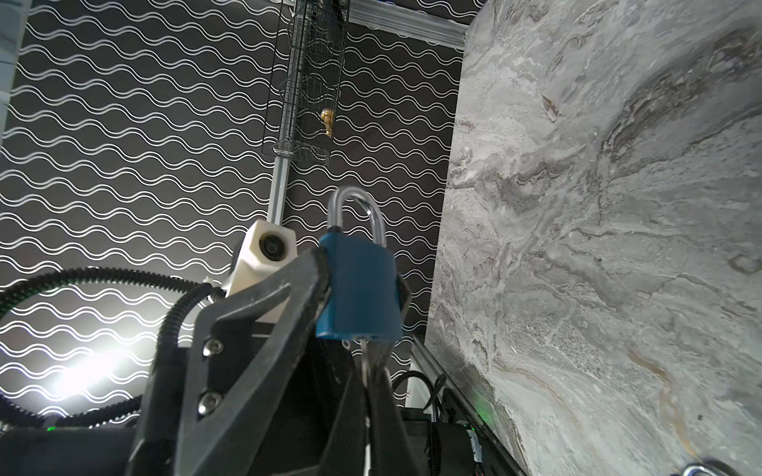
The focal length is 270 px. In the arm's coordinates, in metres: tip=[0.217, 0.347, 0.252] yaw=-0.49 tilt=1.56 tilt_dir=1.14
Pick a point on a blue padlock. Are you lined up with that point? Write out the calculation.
Blue padlock: at (361, 313)
Going straight down, the gripper lands at: (364, 383)
Gap right in the picture ≈ 0.020 m
Gap up in the picture ≈ 0.011 m
Picture right, in the arm's axes = (cos(yaw), sin(yaw)) = (cos(-0.49), sin(-0.49)) = (0.882, -0.471)
Picture up, in the arm's axes = (-sin(yaw), cos(yaw)) = (0.471, 0.882)
Move = gap right × picture right + gap up × picture up = 0.020 × (0.882, -0.471) + 0.011 × (0.471, 0.882) = (0.023, 0.000) m
New position = tip + move = (0.217, 0.347) + (0.023, 0.000) = (0.240, 0.347) m
Length of the move = √(0.023² + 0.000²) = 0.023 m
Lined up (within 0.02 m)? 0.023 ≥ 0.02, so no
